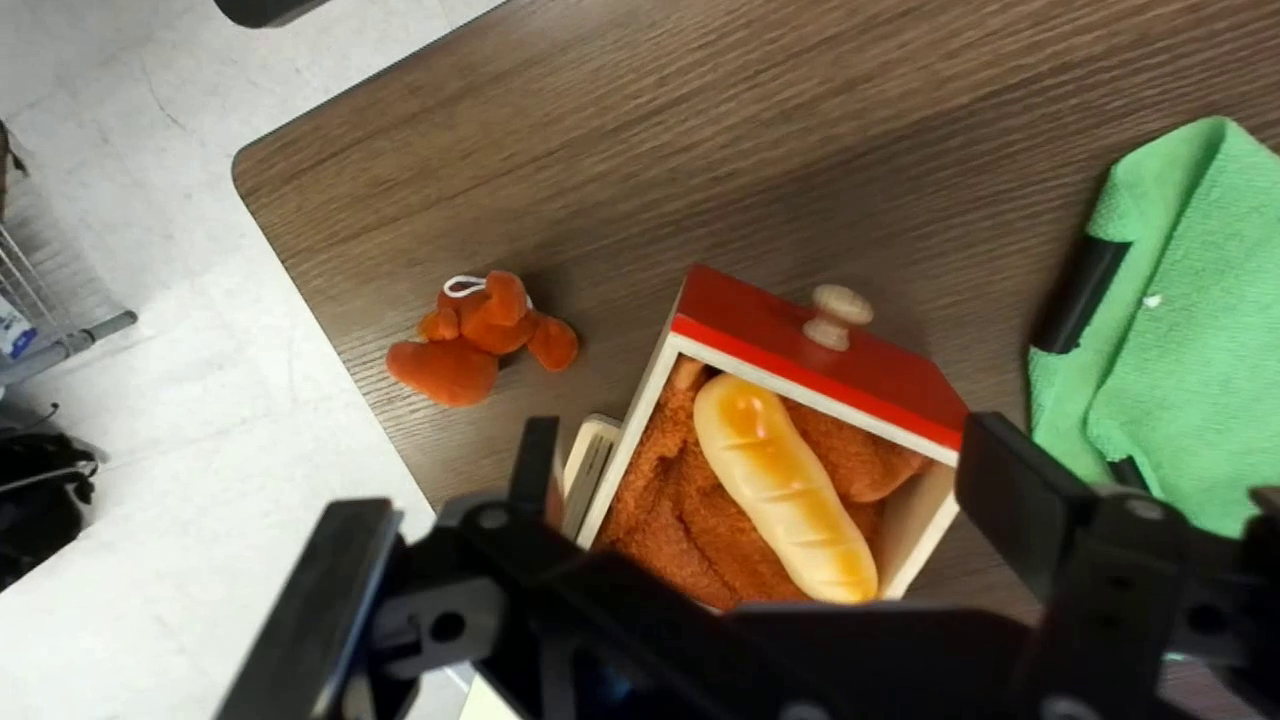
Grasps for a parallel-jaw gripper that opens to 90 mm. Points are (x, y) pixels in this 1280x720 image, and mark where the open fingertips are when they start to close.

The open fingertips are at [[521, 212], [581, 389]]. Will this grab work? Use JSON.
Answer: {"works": false, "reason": "blocked"}

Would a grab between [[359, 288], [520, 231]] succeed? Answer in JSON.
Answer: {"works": false, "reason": "slips"}

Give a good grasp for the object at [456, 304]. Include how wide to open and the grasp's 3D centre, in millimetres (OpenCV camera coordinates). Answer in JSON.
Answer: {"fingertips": [[423, 269], [526, 393]], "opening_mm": 74, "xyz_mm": [-77, -14, 341]}

